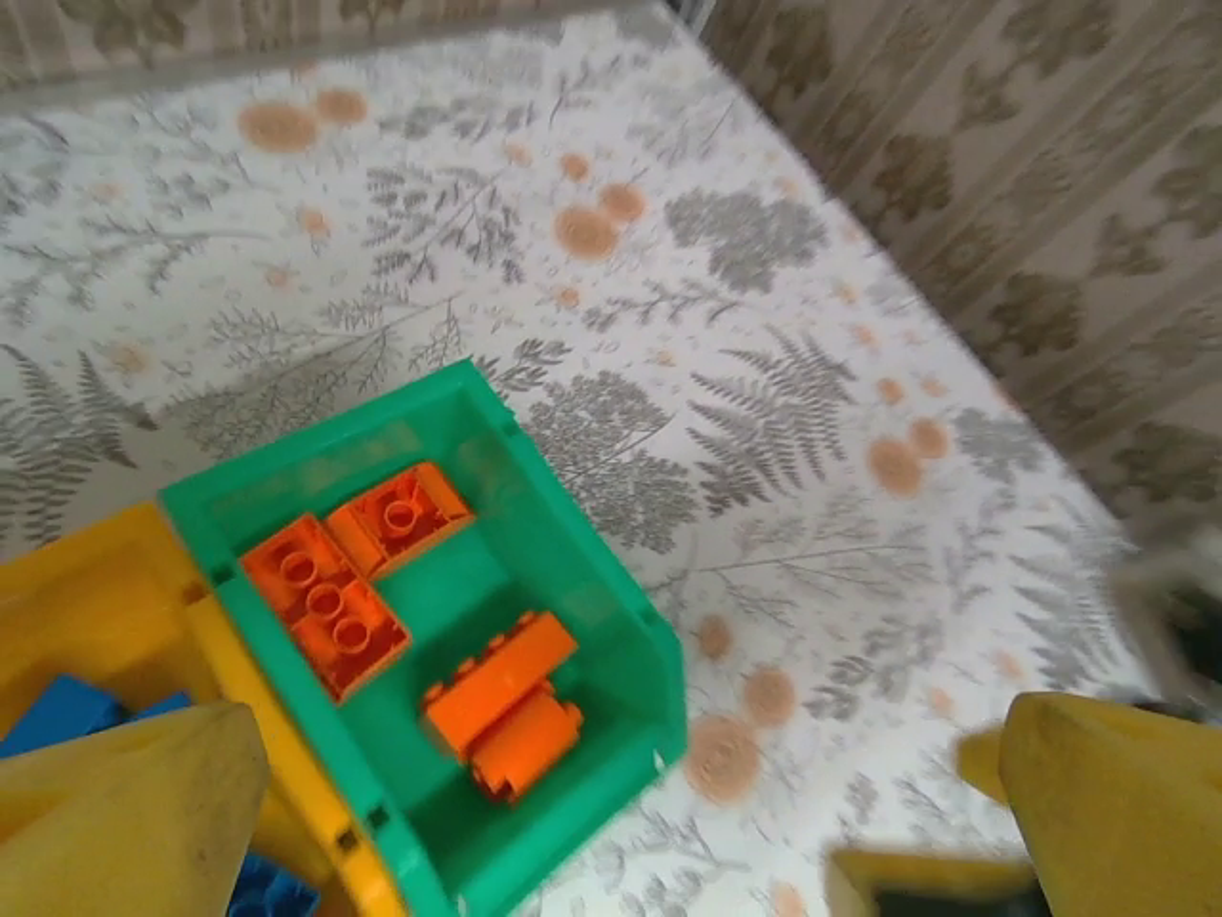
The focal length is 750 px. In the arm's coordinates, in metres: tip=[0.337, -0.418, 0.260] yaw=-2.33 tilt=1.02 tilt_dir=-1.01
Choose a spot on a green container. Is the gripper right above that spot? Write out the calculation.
Green container: pixel (316, 449)
Spot straight below the gripper: (413, 833)
Offset right in the picture: about -0.056 m
Offset up in the picture: about 0.117 m
Picture right, in the arm's axes = (cos(yaw), sin(yaw)) = (cos(-2.33), sin(-2.33)) = (-0.688, -0.725)
Picture up, in the arm's axes = (-sin(yaw), cos(yaw)) = (0.725, -0.688)
Move = offset right * picture right + offset up * picture up = -0.056 * (-0.688, -0.725) + 0.117 * (0.725, -0.688) = (0.123, -0.040) m
Target = tip + move = (0.337, -0.418) + (0.123, -0.040) = (0.460, -0.458) m
Length of the move = sqrt(0.123^2 + (-0.040)^2) = 0.129 m
Lined up (within 0.02 m)? 0.129 >= 0.02, so no
